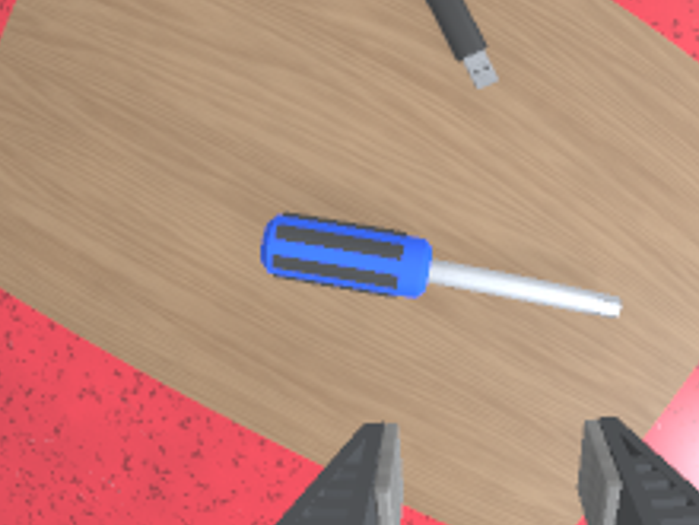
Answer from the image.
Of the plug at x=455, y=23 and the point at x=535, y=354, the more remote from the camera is the point at x=535, y=354.
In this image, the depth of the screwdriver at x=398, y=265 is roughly 21.1 centimeters.
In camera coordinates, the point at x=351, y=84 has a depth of 22.1 centimeters.
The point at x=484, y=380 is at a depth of 23.9 centimeters.
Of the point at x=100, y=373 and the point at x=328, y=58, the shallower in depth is the point at x=328, y=58.
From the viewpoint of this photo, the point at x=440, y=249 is 23.0 centimeters away.
